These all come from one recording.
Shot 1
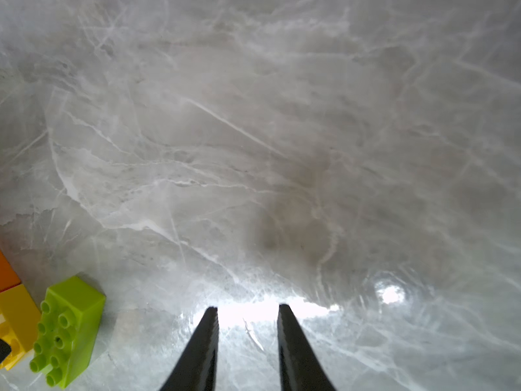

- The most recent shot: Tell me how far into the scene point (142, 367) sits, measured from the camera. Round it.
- 15 centimetres
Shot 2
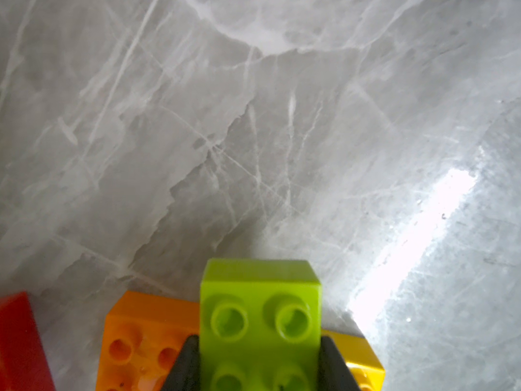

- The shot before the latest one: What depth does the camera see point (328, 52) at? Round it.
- 11 centimetres
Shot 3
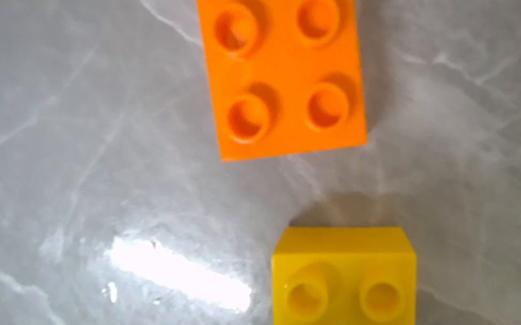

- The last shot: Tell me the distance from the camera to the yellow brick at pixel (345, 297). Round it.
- 8 centimetres
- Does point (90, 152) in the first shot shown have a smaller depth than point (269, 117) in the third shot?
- no
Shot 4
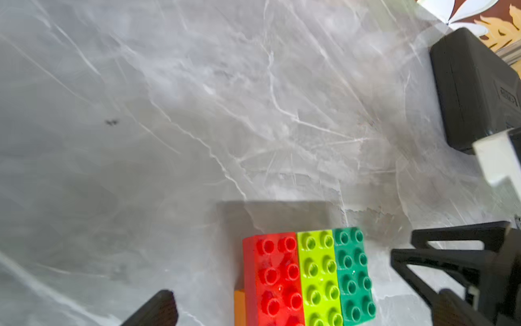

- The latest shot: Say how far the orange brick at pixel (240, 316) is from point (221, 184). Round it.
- 9 centimetres
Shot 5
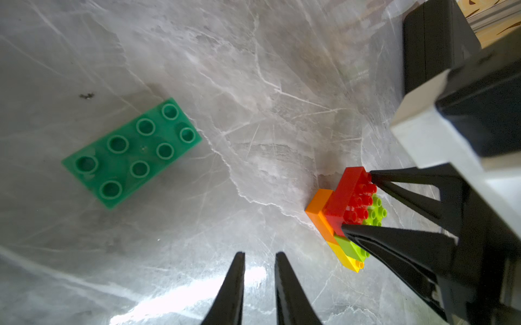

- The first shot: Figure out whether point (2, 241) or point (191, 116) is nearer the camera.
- point (191, 116)
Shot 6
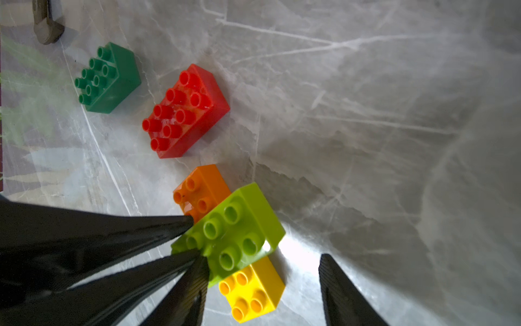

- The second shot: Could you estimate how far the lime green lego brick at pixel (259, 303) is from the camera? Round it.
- 9 centimetres
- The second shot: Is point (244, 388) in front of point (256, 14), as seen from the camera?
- yes
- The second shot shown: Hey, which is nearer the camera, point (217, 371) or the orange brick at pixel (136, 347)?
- point (217, 371)
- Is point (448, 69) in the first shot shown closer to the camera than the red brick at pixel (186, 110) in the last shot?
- yes
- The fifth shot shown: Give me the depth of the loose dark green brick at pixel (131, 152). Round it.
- 10 centimetres
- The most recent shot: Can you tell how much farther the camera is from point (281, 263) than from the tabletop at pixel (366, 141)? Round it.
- 3 centimetres
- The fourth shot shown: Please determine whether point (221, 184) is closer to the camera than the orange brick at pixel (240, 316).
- no
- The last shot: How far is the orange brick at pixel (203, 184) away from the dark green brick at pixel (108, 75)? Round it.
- 13 centimetres
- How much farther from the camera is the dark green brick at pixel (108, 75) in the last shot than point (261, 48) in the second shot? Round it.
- 4 centimetres
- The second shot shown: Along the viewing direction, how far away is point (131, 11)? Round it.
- 12 centimetres
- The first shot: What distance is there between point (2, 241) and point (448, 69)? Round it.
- 32 centimetres
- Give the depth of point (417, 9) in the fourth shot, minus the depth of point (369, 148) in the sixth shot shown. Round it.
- 37 centimetres
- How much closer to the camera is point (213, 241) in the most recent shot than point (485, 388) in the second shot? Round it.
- 4 centimetres
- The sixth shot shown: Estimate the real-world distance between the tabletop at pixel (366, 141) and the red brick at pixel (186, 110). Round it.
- 11 centimetres
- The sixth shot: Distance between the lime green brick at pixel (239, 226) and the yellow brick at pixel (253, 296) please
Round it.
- 5 centimetres
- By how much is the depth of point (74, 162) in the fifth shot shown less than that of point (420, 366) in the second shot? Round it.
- 5 centimetres
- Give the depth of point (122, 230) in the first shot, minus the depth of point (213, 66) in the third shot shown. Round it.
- 6 centimetres
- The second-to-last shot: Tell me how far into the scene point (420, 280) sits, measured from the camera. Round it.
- 13 centimetres
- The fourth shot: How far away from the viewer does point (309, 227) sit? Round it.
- 24 centimetres
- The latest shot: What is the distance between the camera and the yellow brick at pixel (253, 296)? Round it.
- 11 centimetres
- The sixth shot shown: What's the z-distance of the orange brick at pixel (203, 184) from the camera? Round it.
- 12 centimetres
